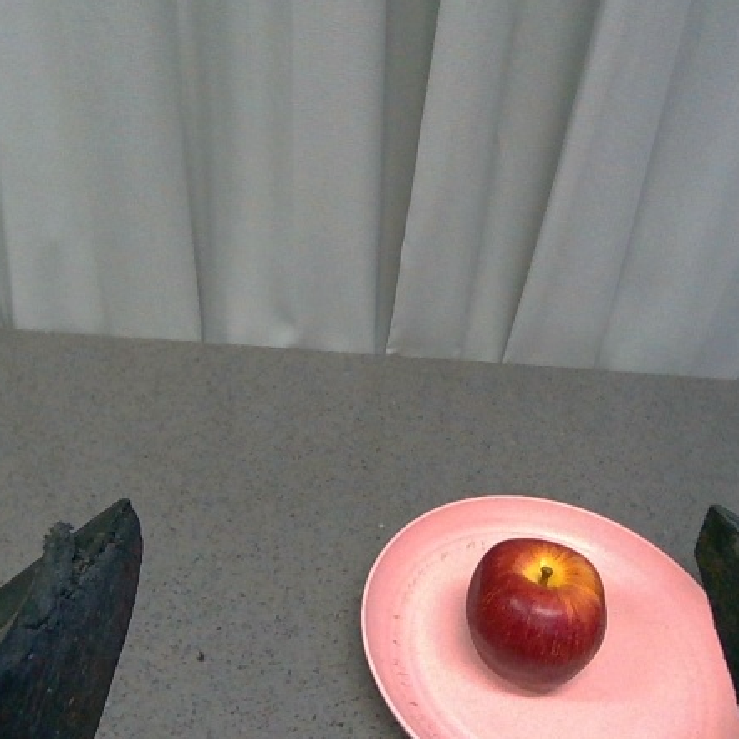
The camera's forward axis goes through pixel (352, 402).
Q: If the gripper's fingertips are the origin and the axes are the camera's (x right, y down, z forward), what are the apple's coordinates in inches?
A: (3.6, 3.3, 10.2)
